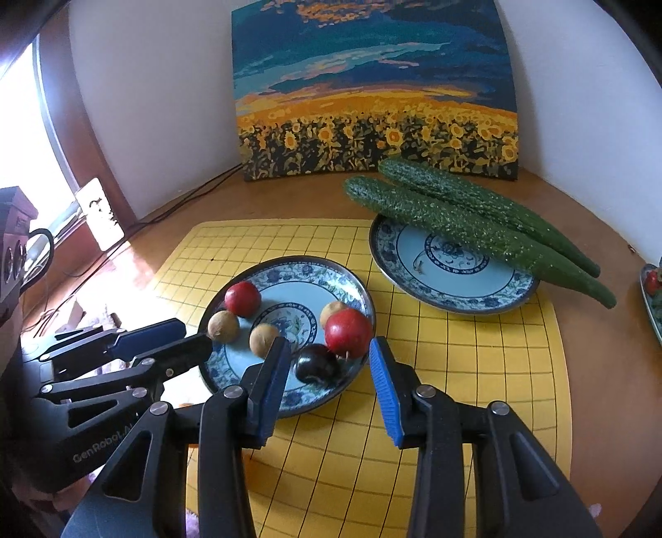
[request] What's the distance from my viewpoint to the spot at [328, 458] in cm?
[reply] 13.1
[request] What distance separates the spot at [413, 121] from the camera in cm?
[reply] 32.8
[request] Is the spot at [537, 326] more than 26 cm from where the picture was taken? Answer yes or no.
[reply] no
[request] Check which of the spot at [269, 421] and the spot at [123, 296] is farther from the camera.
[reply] spot at [123, 296]
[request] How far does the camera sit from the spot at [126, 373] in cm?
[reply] 8.4
